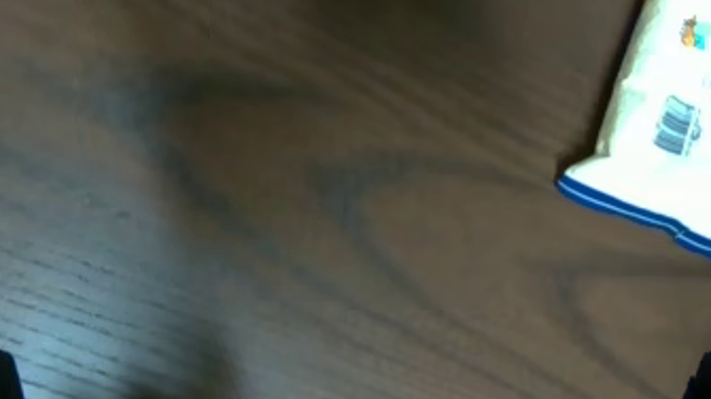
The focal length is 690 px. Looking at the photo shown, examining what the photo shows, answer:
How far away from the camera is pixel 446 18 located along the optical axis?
304 mm

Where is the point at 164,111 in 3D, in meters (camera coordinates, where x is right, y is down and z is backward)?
(-0.077, -0.036, -0.277)

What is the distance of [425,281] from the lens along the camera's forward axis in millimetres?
304

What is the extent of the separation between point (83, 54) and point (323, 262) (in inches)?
5.07

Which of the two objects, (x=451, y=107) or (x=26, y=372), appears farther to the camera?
(x=451, y=107)

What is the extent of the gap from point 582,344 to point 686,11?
0.157 metres

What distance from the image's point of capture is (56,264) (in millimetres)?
269

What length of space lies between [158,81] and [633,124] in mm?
202

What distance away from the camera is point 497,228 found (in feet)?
1.022

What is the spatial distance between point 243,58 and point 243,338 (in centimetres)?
11.5

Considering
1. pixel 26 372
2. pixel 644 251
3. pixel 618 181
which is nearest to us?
pixel 26 372

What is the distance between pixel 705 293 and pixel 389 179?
0.551ft

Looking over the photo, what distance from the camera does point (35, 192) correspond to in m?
0.266

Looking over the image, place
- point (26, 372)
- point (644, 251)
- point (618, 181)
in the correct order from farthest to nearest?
point (644, 251) → point (618, 181) → point (26, 372)

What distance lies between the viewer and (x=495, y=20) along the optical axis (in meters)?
0.310

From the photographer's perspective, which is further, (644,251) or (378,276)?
(644,251)

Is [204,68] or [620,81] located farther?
[620,81]

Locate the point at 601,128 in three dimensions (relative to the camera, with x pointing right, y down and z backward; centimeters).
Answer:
(11.0, -3.2, -30.7)

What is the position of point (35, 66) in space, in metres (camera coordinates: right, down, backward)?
(-0.126, -0.052, -0.265)

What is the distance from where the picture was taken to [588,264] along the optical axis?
1.057ft

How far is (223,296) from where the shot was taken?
28.4cm

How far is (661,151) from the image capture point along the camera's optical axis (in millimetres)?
296

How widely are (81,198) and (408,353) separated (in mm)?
150
